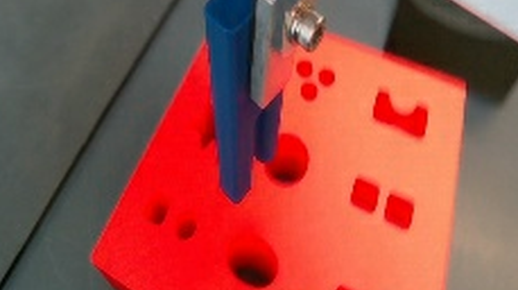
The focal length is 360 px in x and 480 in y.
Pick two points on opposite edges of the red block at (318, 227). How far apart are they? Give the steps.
Physical span ≈ 23.9 cm
Opposite edges: (119, 205), (448, 242)
Span in pixels = √((448 - 119)² + (242 - 205)²) = 331 px
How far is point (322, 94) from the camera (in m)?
0.30
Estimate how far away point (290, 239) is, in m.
0.25
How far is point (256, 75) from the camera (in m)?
0.14
